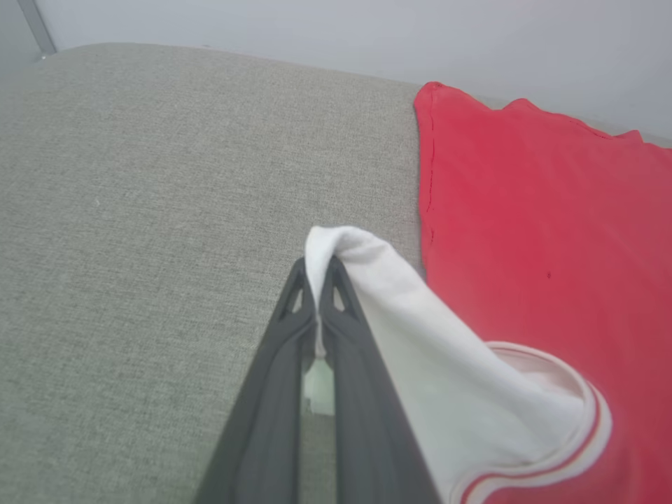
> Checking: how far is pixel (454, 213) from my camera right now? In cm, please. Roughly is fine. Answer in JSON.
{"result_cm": 23}
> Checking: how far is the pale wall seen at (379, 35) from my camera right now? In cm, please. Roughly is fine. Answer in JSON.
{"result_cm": 48}
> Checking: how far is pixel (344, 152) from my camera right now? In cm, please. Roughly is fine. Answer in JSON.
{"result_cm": 26}
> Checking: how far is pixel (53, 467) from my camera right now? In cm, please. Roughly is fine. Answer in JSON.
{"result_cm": 14}
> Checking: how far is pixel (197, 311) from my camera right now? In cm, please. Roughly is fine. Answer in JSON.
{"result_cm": 18}
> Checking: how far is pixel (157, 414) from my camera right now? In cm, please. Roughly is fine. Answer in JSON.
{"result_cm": 15}
